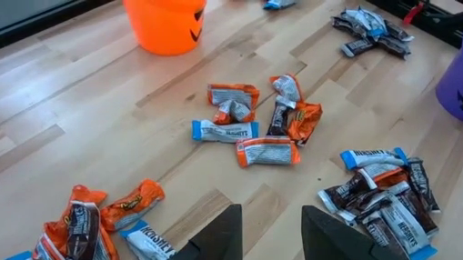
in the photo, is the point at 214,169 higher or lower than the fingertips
The point at 214,169 is higher in the photo.
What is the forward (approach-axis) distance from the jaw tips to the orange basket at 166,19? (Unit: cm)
About 37.0 cm along the axis.
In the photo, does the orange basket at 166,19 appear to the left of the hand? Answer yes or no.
Yes
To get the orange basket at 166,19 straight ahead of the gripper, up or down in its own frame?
The gripper should go up.
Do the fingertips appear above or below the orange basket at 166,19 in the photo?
In the photo, the fingertips are below the orange basket at 166,19.
